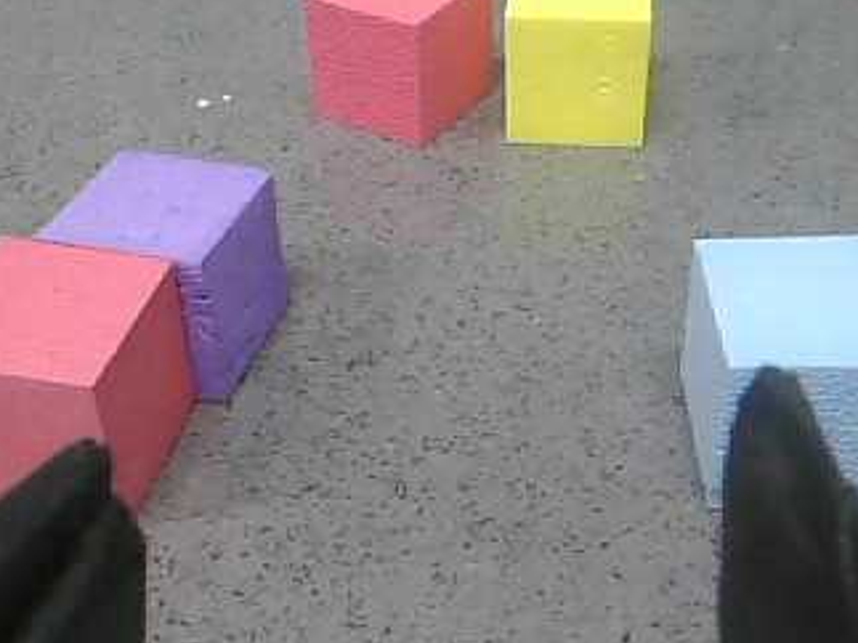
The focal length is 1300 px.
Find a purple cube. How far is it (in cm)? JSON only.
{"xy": [195, 213], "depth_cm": 43.3}
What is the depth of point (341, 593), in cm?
37.8
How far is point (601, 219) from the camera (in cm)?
52.7
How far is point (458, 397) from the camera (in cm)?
44.3
